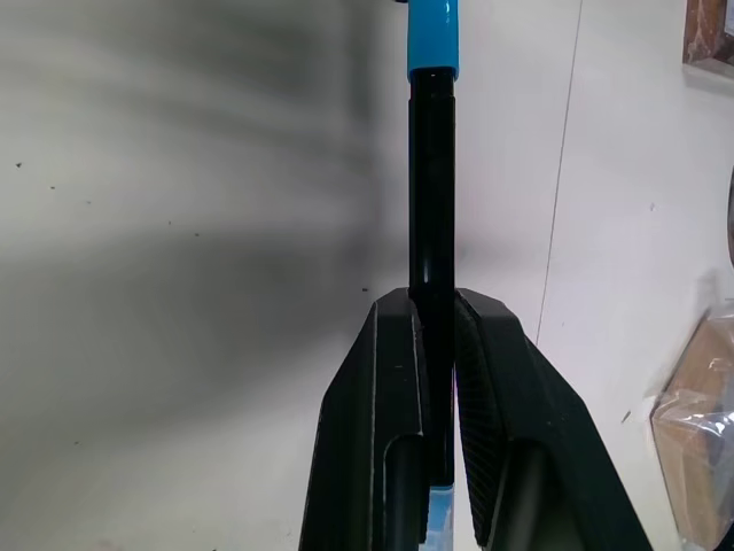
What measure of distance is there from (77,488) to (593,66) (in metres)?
0.293

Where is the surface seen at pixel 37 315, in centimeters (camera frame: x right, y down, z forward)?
(-7.0, 0.9, 9.7)

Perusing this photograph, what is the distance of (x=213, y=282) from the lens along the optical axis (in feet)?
0.395

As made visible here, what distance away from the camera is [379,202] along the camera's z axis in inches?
6.07

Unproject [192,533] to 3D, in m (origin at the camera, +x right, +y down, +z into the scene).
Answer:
(-0.046, 0.070, 0.122)

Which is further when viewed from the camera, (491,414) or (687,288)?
(687,288)

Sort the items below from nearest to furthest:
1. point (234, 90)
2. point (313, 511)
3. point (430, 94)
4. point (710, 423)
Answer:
point (313, 511)
point (430, 94)
point (234, 90)
point (710, 423)

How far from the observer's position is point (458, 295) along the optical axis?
9.7 centimetres

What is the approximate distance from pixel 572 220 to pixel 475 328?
199 millimetres

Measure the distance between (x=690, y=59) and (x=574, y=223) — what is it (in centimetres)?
20.5

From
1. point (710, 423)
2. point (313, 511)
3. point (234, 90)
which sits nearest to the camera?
point (313, 511)

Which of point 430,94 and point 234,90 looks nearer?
point 430,94

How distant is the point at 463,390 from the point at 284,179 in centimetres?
8.0

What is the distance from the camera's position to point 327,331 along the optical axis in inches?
5.70

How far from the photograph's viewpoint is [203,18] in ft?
0.371

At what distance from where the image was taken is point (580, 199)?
0.824 ft

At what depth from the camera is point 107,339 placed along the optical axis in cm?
10.6

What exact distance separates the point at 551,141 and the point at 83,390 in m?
0.222

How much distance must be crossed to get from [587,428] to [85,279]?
4.08 inches

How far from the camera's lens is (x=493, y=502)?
6.4 centimetres

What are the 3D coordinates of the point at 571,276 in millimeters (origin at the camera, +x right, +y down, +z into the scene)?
(117, 0, 252)

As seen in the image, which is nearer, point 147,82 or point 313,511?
point 313,511

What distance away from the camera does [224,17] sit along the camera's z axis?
0.381 ft
